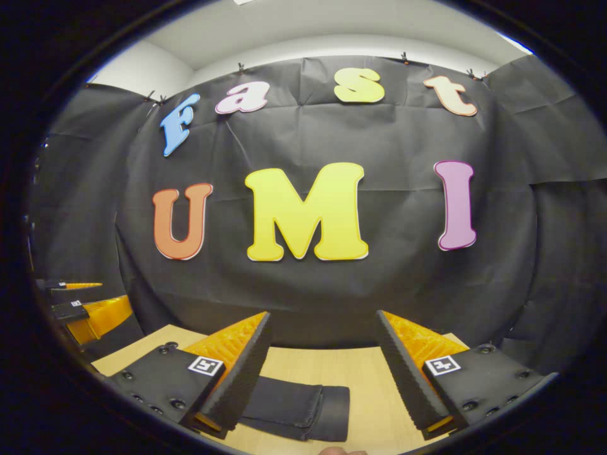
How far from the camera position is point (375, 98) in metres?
0.58

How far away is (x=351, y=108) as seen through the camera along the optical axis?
59.7 cm

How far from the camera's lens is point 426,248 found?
1.817 ft

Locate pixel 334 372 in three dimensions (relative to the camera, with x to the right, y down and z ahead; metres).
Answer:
(0.085, 0.545, 0.502)

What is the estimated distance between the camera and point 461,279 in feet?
1.78

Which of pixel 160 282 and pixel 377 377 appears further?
pixel 160 282

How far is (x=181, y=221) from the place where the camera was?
2.289 ft

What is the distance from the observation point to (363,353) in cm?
59.9

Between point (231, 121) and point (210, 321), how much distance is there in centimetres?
92.2

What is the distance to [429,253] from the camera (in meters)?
0.56

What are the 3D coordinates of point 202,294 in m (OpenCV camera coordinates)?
(-0.415, 0.300, 0.700)

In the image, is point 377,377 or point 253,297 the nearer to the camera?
point 377,377

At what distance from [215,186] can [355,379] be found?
0.88 metres

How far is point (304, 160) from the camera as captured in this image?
0.61 metres

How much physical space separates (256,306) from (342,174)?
592mm

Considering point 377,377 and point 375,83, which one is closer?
point 377,377

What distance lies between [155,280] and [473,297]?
1309 mm
